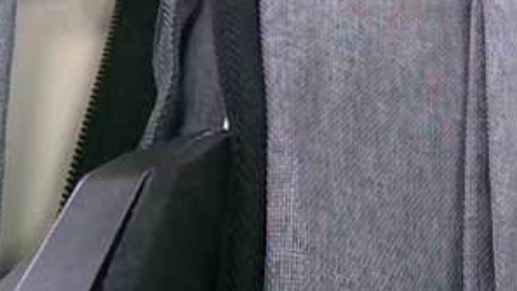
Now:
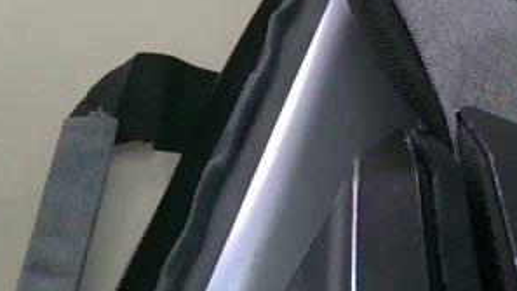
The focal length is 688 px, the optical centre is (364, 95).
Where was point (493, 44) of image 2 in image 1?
moved
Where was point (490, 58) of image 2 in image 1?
moved
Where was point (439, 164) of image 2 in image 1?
on the gripper
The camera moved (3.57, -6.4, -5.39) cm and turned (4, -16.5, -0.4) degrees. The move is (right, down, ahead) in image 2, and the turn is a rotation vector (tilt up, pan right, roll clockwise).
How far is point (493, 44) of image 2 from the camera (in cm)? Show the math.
Same point in image 1: it moved, so can't triangulate
Depth ≈ 12.1 cm
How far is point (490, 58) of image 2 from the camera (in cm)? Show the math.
Same point in image 1: it moved, so can't triangulate
Depth ≈ 11.8 cm
